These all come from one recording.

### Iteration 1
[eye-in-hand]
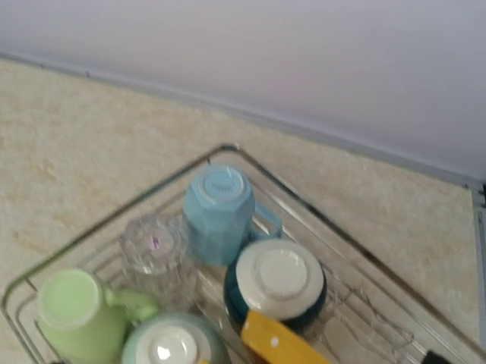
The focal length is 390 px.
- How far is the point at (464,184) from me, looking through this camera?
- 63.0 cm
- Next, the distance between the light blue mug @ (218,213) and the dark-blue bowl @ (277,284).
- 9.2 cm
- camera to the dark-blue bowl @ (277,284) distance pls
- 37.6 cm

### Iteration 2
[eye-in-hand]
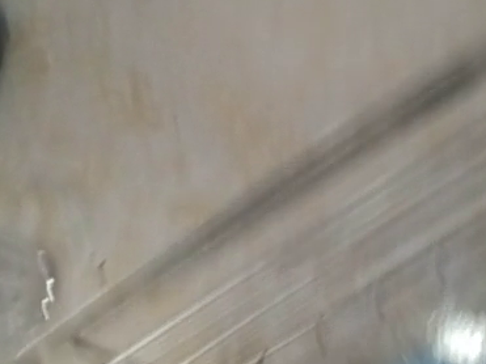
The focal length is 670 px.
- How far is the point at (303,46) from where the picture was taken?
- 37.3 cm

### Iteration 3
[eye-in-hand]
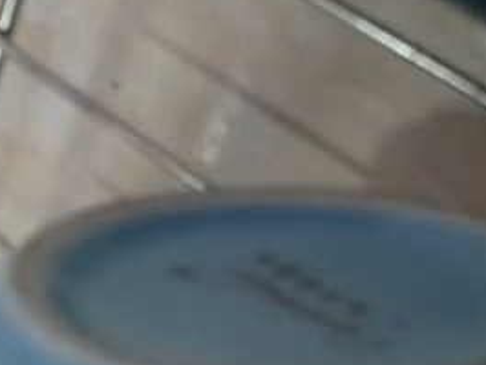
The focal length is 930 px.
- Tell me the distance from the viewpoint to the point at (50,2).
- 15.8 cm

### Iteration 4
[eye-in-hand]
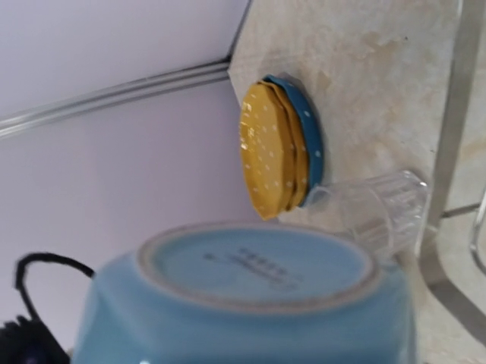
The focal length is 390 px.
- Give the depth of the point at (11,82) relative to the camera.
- 59.7 cm
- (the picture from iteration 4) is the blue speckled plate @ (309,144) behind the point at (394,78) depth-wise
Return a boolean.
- true
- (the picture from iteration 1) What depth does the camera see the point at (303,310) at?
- 37.1 cm
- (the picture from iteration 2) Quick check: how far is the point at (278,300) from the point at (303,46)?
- 14.5 cm
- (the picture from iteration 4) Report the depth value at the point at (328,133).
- 46.5 cm
